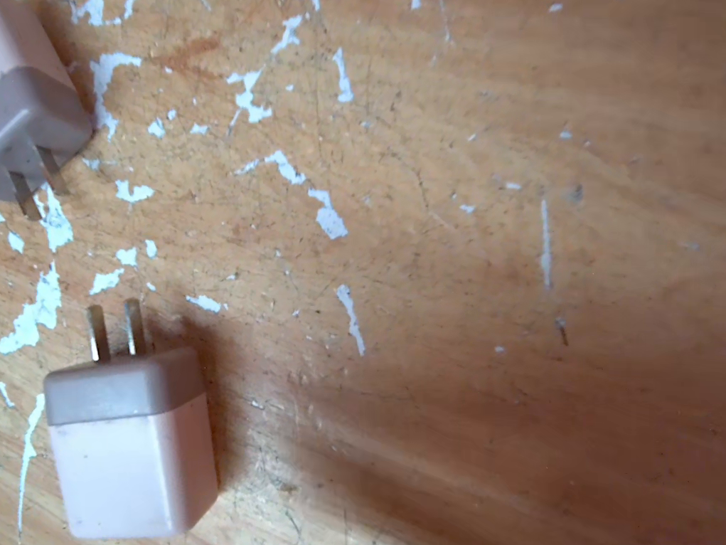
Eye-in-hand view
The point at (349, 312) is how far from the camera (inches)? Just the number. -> 5.3
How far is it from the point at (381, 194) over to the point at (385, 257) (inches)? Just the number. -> 0.6
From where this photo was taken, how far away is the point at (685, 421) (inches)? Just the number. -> 4.9
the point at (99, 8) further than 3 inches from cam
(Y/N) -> Y
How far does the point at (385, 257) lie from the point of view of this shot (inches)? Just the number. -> 5.3
